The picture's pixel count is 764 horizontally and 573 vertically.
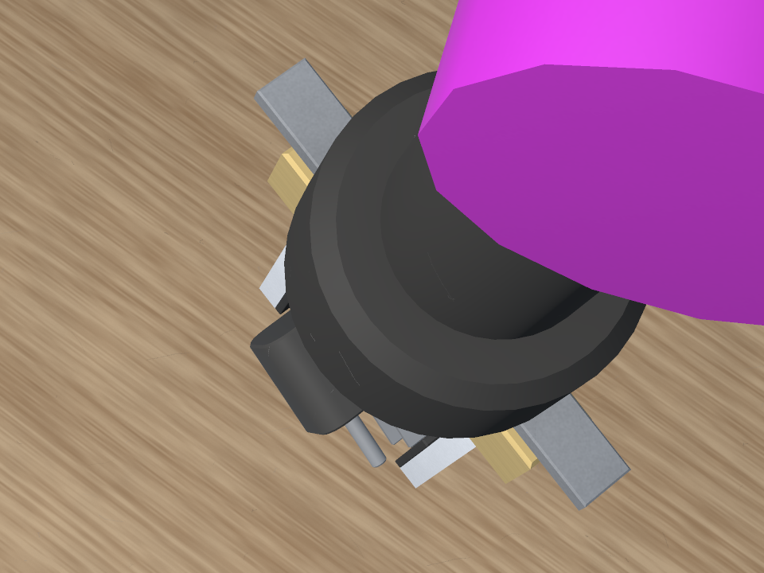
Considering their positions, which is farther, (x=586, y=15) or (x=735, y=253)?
(x=735, y=253)

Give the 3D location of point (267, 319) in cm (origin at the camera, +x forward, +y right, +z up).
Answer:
(161.5, -8.7, -2.5)

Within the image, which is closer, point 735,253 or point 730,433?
point 735,253

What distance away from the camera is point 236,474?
157.1 centimetres

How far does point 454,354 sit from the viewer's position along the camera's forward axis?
43.9 centimetres

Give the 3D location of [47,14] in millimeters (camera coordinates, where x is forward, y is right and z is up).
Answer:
(1700, -267, 217)

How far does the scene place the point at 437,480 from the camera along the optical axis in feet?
5.17

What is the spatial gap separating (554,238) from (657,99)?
52 millimetres

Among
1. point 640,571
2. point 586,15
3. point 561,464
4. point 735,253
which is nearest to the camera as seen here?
point 586,15

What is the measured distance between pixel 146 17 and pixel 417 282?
1307 millimetres

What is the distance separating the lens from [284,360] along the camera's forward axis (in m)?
0.58

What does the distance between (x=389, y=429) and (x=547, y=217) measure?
0.30 m

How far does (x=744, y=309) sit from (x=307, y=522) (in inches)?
49.53

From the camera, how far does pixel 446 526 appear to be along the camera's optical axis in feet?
5.12

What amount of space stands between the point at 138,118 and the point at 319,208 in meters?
1.24

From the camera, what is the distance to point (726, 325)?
1.63m

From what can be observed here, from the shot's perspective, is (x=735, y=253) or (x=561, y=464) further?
(x=561, y=464)

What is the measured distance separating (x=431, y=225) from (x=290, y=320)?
0.626 ft

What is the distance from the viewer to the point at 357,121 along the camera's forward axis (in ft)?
1.48

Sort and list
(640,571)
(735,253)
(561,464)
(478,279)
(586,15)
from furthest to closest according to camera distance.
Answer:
(640,571)
(561,464)
(478,279)
(735,253)
(586,15)

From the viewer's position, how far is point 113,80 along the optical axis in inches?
66.20

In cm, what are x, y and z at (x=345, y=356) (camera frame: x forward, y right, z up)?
(45.0, -0.8, -1.5)

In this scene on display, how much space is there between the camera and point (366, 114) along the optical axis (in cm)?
45.1
